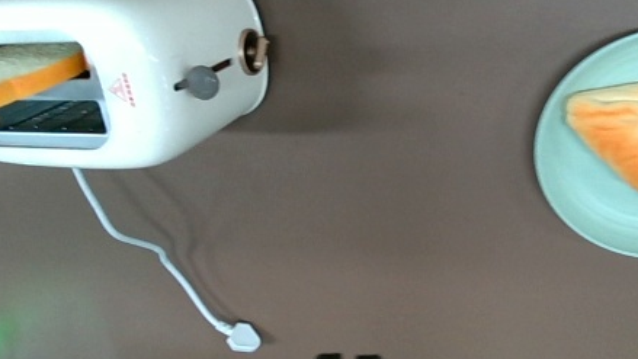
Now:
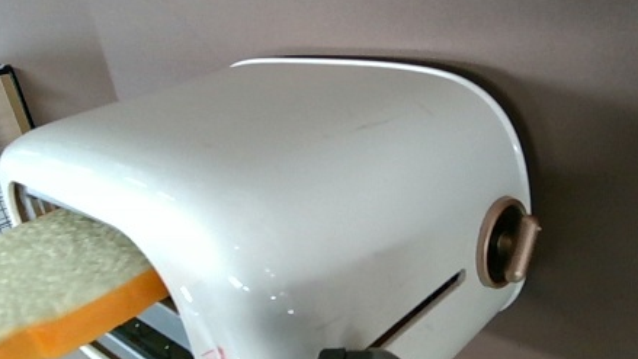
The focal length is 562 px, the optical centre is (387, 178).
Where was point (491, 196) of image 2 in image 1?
[242, 27]
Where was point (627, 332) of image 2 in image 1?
[322, 104]
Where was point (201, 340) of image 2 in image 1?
[110, 78]
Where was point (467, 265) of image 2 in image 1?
[233, 56]
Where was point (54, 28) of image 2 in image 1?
out of view
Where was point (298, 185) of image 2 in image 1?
[151, 1]
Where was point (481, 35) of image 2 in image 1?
out of view
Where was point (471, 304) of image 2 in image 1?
[239, 78]
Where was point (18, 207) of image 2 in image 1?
out of view
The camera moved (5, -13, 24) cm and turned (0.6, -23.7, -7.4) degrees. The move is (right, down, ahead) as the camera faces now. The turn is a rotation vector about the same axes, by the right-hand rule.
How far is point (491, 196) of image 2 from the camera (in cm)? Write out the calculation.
In image 1: (242, 27)
Lens distortion: small
With the camera's turn undone = (242, 27) rotated by (-0.6, 23.7, 7.4) degrees = (498, 33)
Shift in y = 33 - 196 = -163 px
Pixels from centre = 33 - 178 = -145 px
Depth = (focal length · move down - pixels from centre · move ahead) / shift = (562 · (-13) - (-145) · 24) / (-163) = (-7306 - (-3480)) / (-163) = -3826 / (-163) = 23.5 cm
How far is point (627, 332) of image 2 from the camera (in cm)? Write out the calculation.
In image 1: (322, 104)
Lens distortion: small
With the camera's turn undone = (322, 104) rotated by (-0.6, 23.7, 7.4) degrees = (570, 115)
Shift in y = 115 - 332 = -217 px
Pixels from centre = 115 - 178 = -63 px
Depth = (focal length · move down - pixels from centre · move ahead) / shift = (562 · (-13) - (-63) · 24) / (-217) = (-7306 - (-1512)) / (-217) = -5794 / (-217) = 26.7 cm
